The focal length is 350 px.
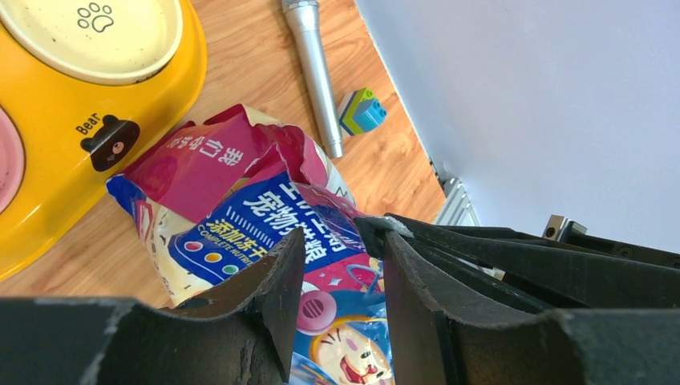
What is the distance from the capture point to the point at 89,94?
11.08 inches

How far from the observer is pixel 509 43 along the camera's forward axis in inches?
21.43

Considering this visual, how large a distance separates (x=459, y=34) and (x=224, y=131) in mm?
465

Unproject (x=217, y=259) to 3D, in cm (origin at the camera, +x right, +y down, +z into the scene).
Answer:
(-9.1, 4.5, 24.5)

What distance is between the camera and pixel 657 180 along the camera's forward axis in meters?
0.556

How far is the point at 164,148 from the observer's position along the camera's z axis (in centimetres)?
31.3

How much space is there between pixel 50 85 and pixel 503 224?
81.4 centimetres

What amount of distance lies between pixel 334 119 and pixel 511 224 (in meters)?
0.521

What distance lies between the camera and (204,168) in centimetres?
26.8

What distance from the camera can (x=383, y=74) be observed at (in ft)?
1.995

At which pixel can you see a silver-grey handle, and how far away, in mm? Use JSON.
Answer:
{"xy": [314, 72], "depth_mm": 466}

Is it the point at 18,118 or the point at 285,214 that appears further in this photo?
the point at 18,118

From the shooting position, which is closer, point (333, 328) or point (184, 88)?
point (333, 328)

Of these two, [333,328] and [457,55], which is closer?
[333,328]

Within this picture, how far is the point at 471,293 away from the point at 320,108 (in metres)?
0.426

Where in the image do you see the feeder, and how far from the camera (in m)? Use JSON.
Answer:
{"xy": [72, 120], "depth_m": 0.274}

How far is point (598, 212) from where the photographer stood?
65.2 centimetres

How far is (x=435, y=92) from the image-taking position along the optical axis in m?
0.670

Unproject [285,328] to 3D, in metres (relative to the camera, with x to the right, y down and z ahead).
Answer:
(-0.017, 0.037, 0.097)
